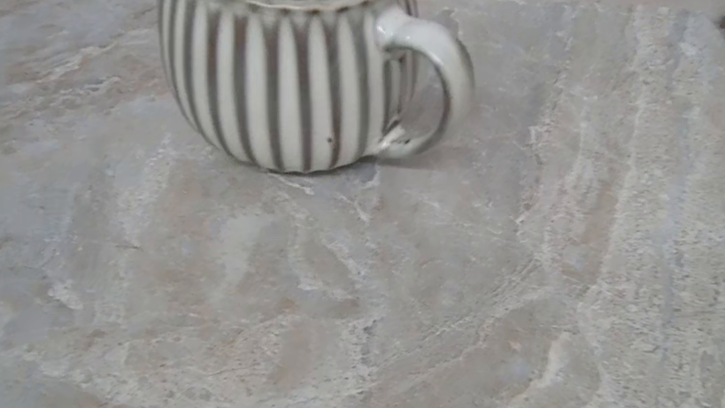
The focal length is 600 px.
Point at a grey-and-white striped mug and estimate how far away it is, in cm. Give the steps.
Location: (296, 34)
Opposite edges: (162, 54), (415, 11)
Apparent size = sqrt((415 - 162)^2 + (54 - 11)^2) = 257 px
True size: about 9.4 cm
Distance from the camera = focal length * true size / apparent size = 600 * 9.4 / 257 = 21.9 cm
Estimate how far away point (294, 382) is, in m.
0.197
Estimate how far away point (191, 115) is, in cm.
23.3
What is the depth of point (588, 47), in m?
0.372
